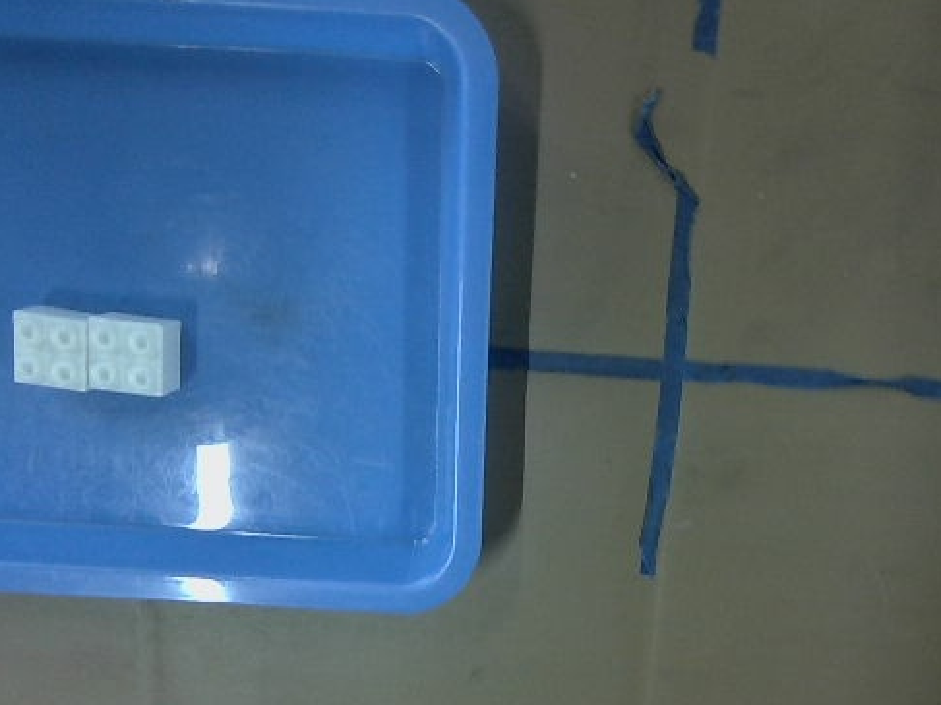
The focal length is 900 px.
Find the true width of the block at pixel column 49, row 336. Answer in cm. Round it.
Just about 3 centimetres.

